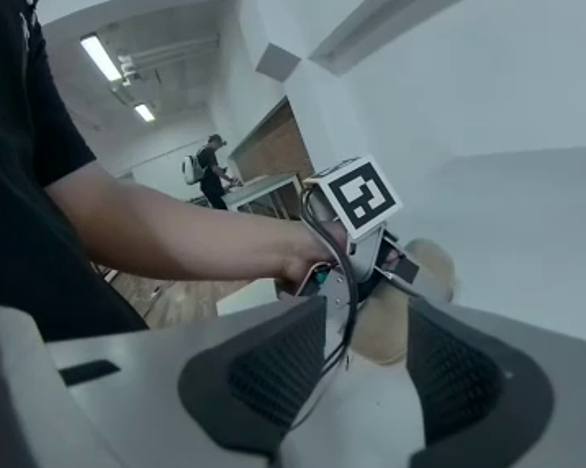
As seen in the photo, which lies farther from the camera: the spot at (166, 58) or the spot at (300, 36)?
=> the spot at (166, 58)
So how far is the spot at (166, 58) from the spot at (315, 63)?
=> approx. 111.8 inches
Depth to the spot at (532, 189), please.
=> approx. 15.3 inches
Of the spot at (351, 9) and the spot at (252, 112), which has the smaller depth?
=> the spot at (351, 9)
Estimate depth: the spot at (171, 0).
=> approx. 43.0 inches
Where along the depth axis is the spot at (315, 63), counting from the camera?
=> approx. 47.4 inches
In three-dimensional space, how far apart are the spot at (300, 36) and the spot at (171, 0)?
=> approx. 33.9 inches
